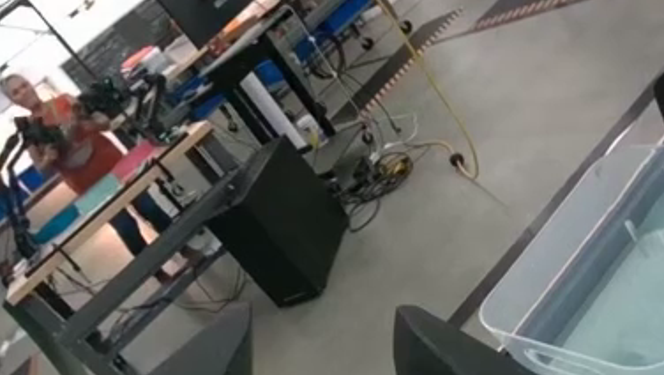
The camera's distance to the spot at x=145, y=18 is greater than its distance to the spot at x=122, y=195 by 2.15 m.
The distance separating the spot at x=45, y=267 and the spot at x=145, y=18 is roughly 2.89 m.
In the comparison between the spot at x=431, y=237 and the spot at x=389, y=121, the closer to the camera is the spot at x=431, y=237.
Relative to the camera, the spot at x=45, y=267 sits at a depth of 2.41 m.
